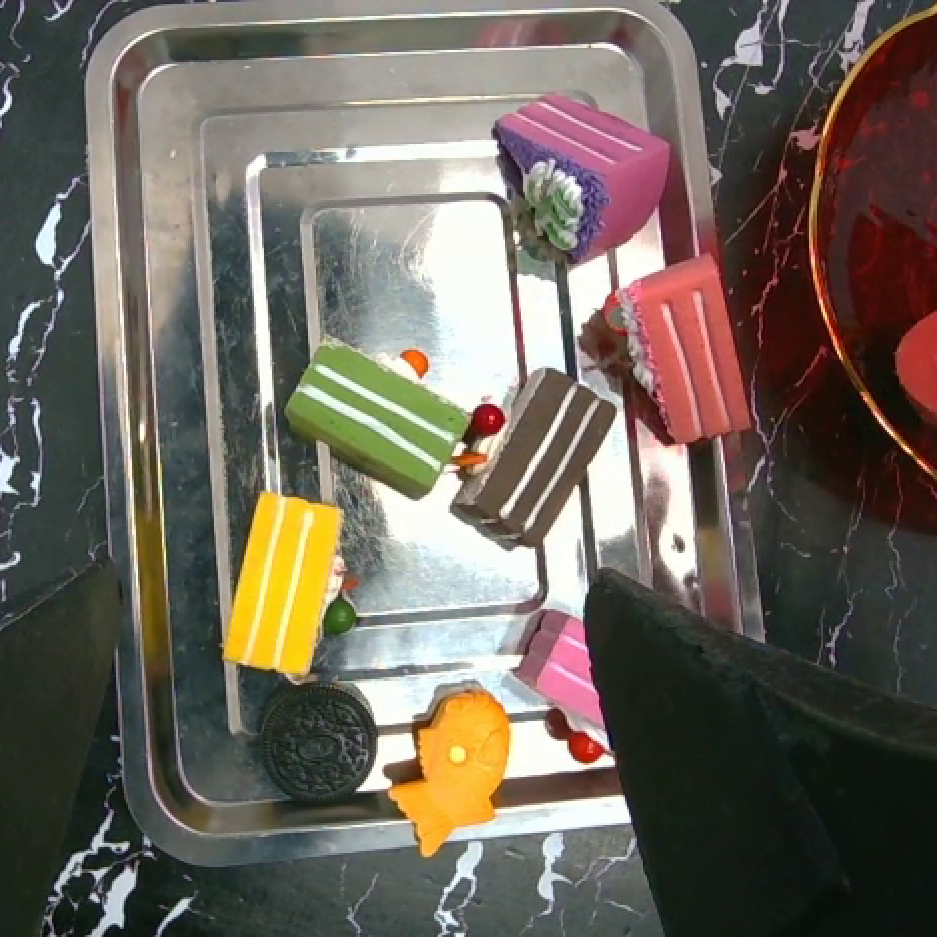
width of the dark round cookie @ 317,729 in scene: 0.044 metres
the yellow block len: 0.063 metres
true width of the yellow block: 0.032 metres
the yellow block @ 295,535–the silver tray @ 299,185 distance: 0.152 metres
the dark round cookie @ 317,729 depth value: 0.299 metres
